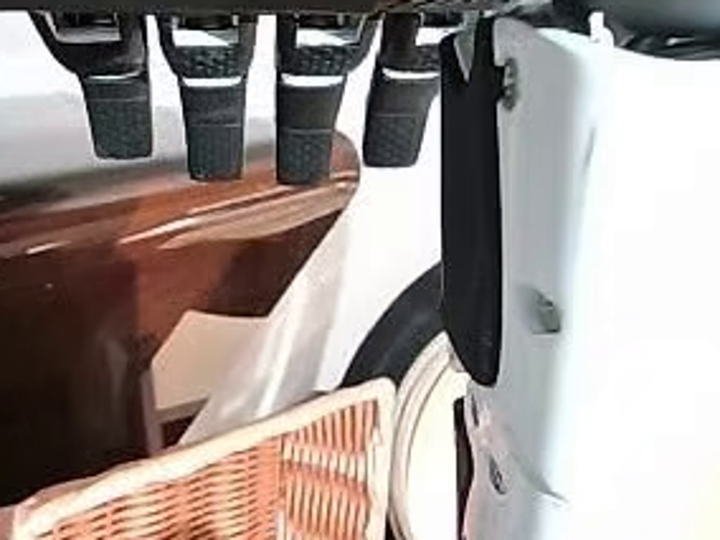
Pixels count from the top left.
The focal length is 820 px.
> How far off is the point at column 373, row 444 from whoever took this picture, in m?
about 0.491 m
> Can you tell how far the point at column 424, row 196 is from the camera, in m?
about 1.222 m
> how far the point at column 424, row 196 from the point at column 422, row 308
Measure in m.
about 0.517 m
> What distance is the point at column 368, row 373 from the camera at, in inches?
about 28.8 in
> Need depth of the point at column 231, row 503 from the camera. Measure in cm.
about 48.0 cm
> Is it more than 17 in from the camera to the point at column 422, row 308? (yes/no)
yes
